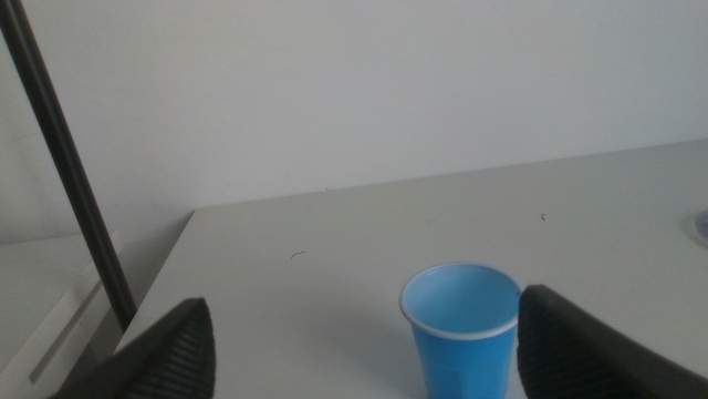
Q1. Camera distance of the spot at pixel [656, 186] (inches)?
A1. 22.3 inches.

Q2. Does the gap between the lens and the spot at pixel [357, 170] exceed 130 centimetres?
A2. Nope.

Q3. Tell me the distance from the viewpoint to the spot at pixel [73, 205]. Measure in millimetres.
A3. 447 millimetres.

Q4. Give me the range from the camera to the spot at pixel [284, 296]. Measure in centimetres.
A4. 46.1 centimetres.

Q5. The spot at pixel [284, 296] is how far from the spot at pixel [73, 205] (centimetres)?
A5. 20.4 centimetres.

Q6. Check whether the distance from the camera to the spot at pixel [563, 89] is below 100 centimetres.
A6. Yep.

